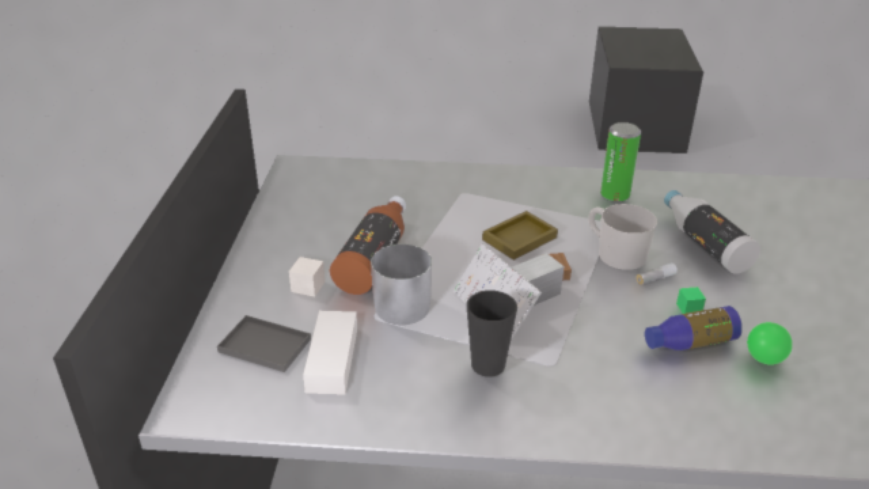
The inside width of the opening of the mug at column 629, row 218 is 83 mm.
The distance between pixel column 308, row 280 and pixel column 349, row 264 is 67 mm.
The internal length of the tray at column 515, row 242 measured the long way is 87 mm.
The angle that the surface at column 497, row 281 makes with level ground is 54°.
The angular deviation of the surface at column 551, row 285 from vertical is 0°.
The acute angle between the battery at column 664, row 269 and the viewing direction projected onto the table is 63°.
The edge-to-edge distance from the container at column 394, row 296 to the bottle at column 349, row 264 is 8 mm.
